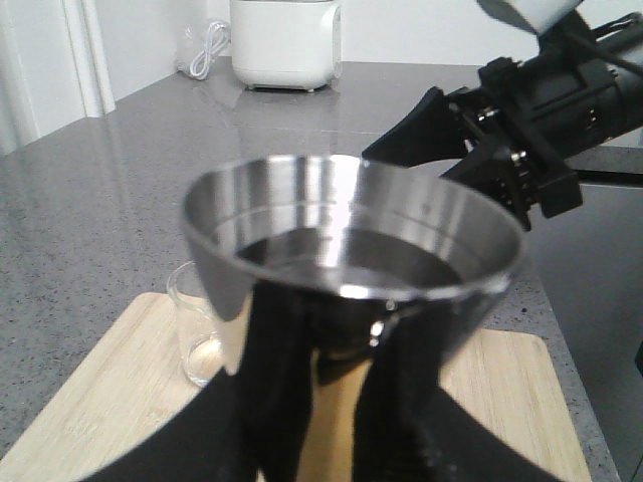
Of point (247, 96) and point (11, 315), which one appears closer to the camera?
point (11, 315)

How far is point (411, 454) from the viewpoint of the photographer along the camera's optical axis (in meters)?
0.07

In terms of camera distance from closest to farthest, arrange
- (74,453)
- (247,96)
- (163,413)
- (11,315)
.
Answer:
(74,453) → (163,413) → (11,315) → (247,96)

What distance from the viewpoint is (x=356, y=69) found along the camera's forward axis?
117.5 centimetres

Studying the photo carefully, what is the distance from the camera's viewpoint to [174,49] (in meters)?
1.07

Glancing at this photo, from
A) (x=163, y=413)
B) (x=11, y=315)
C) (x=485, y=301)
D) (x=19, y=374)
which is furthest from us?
(x=11, y=315)

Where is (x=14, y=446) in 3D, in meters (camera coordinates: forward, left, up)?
(0.245, 0.151, -0.111)

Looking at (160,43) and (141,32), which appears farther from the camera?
(160,43)

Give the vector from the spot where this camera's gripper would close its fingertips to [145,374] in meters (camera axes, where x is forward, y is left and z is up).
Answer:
(0.172, 0.102, -0.056)

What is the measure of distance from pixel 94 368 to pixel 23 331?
90 millimetres

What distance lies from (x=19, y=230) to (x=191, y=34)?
2.488ft

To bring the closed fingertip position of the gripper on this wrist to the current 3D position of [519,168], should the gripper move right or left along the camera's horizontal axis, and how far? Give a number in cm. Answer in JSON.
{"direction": "right", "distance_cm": 9.8}

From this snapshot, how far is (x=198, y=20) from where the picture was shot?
1173mm

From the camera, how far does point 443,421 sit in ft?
0.25

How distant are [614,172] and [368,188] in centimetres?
77.7

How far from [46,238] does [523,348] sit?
1.344 feet

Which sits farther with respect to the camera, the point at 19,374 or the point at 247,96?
the point at 247,96

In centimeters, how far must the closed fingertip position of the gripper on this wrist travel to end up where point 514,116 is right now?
20.8

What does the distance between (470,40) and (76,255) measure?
107.4cm

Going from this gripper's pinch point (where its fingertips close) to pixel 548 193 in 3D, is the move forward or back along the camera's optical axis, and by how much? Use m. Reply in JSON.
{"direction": "forward", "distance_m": 0.123}

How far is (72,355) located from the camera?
324 millimetres

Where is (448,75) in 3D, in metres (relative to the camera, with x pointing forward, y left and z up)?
(1.124, -0.286, 0.328)

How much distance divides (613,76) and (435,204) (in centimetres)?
24.2

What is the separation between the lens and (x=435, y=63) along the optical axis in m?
1.24

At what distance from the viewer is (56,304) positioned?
37.1 centimetres

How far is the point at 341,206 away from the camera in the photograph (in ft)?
0.29

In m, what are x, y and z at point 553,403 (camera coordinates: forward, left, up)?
(0.275, -0.127, -0.100)
